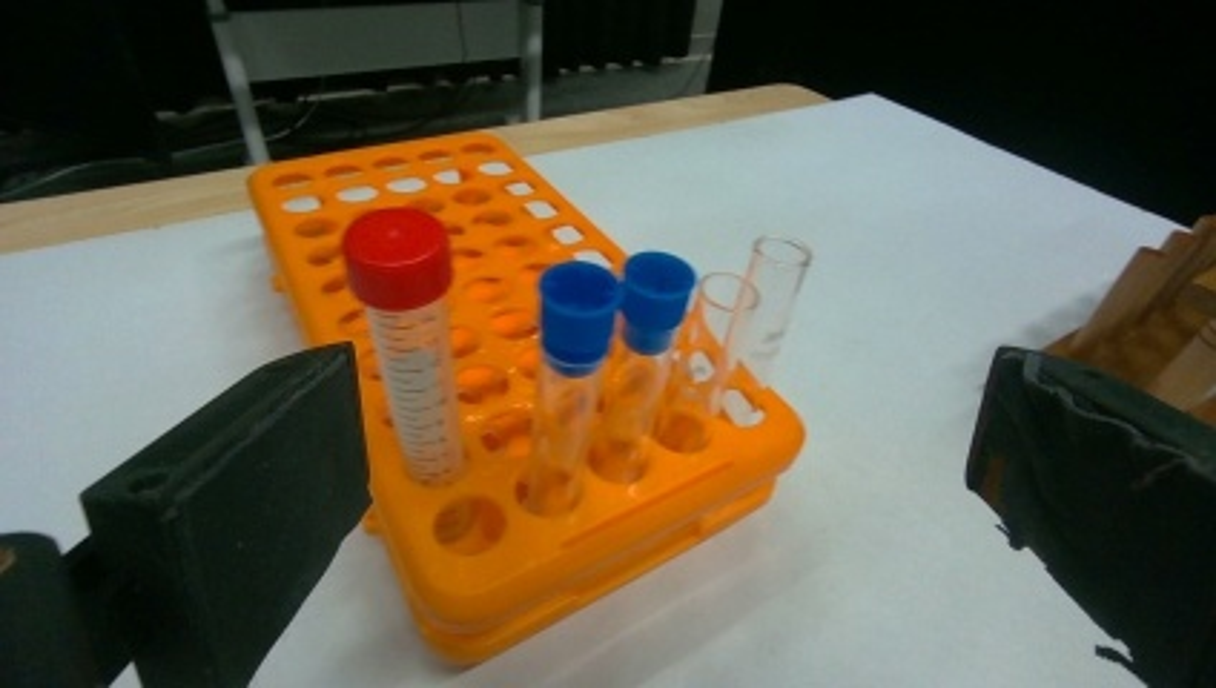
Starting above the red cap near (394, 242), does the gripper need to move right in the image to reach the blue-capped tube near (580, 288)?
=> yes
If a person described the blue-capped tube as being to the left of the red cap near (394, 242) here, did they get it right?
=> no
